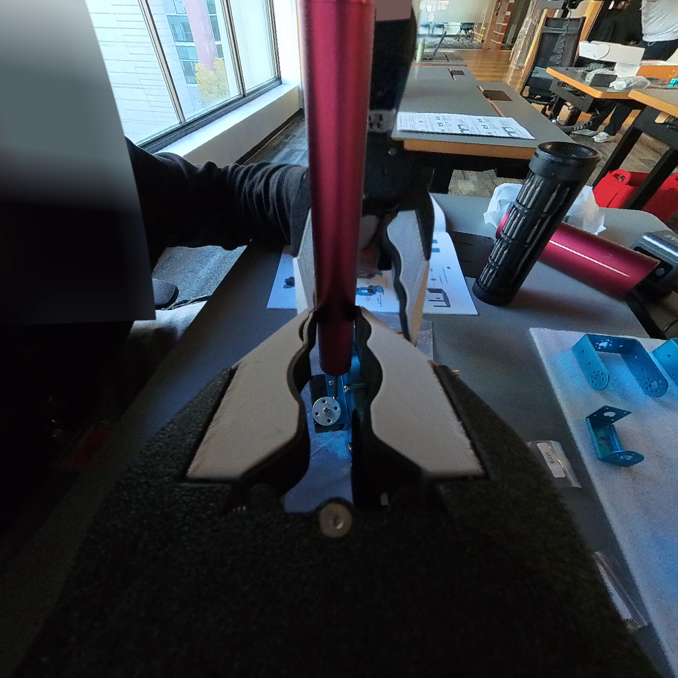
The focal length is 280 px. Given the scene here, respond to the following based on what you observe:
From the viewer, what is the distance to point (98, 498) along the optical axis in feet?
0.775

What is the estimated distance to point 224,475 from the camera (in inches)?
2.48

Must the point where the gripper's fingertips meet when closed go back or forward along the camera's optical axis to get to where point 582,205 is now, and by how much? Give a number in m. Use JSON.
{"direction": "forward", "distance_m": 0.318}

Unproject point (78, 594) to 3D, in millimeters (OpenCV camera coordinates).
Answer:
(-42, 41, 46)

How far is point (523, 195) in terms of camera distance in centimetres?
30.8

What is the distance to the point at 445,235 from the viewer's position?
50.6 centimetres

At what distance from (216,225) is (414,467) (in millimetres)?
477

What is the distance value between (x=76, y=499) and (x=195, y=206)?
14.70 inches

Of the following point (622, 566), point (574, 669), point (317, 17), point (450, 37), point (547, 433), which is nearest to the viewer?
point (574, 669)

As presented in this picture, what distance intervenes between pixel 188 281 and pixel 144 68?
1.702m

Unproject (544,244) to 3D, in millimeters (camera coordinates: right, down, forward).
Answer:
(237, -110, 329)

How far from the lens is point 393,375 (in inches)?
3.56

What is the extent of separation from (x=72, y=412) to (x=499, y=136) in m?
1.276

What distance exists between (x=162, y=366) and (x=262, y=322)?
0.124 meters

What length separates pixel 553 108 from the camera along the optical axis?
9.672ft

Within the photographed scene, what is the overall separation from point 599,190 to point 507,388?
9.145 ft

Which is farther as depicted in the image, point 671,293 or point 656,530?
point 671,293

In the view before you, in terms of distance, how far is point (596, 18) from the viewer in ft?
8.794

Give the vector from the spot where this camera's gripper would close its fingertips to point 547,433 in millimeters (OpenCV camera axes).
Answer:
(203, 107, 123)

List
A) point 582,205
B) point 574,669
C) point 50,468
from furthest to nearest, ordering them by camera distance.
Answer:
1. point 582,205
2. point 50,468
3. point 574,669

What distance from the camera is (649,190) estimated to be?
174.9 cm

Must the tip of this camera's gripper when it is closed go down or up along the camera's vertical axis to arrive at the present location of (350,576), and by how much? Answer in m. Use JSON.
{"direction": "down", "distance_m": 0.052}

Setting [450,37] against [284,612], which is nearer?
[284,612]

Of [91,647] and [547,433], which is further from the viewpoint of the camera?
[547,433]

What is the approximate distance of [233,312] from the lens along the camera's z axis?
382mm

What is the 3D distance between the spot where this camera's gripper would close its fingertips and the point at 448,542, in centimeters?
11.7

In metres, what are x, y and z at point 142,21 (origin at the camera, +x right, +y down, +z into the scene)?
(-1.328, -2.145, 1.919)
